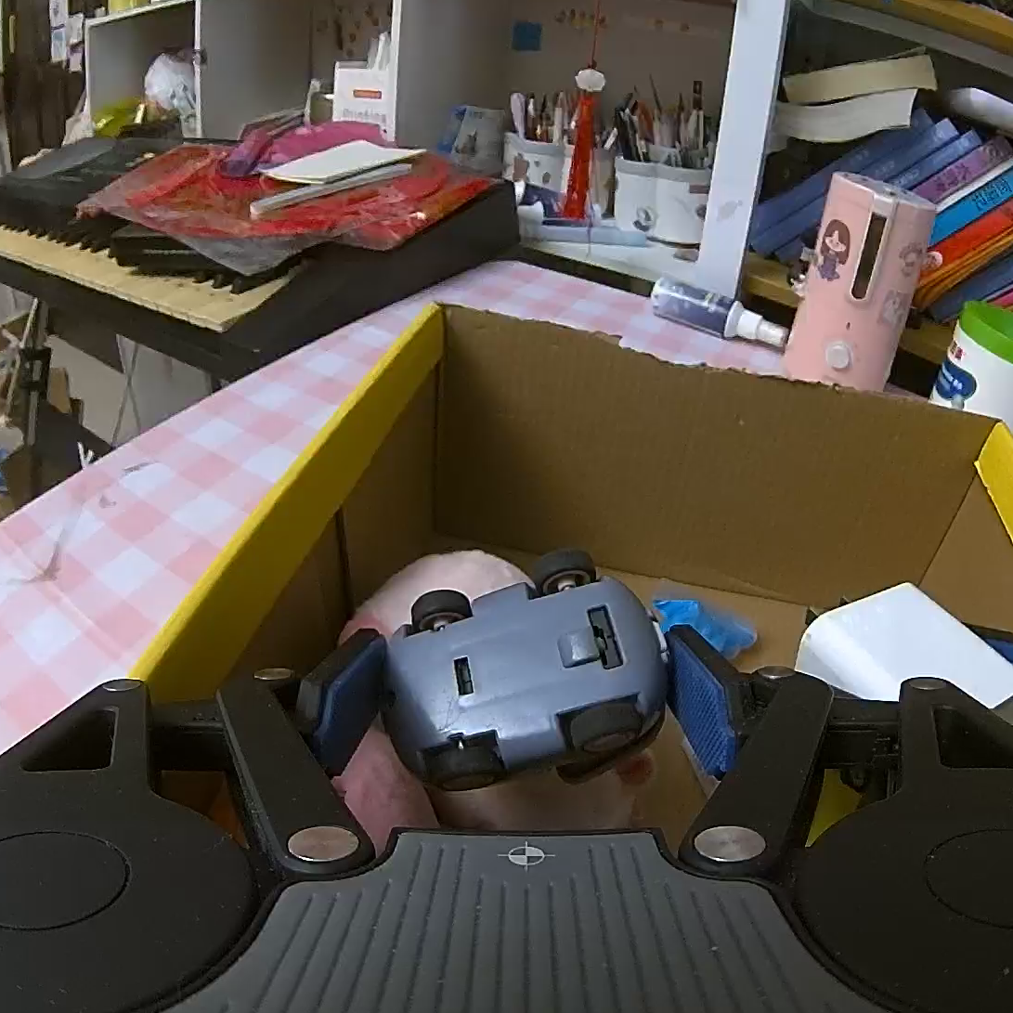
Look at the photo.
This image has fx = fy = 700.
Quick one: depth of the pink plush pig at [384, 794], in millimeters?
150 mm.
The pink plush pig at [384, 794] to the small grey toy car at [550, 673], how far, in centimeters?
Estimated: 5.8 cm.
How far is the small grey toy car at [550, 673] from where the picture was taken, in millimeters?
That's 130 mm.
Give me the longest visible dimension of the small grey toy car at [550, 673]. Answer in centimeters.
It's about 5.9 cm long.
